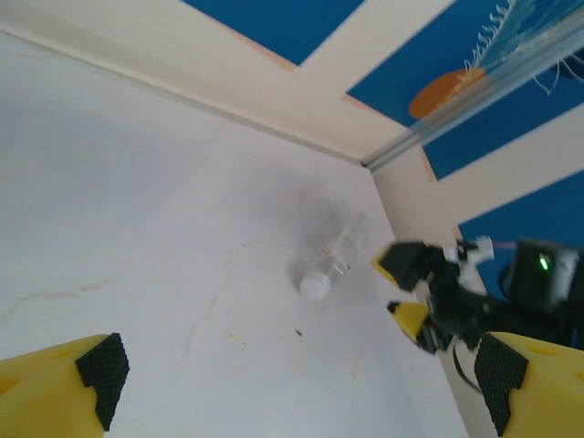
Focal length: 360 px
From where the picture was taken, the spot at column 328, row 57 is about 0.58 m away.
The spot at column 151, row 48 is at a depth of 0.48 m.
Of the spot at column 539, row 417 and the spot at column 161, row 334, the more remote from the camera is the spot at column 161, row 334.
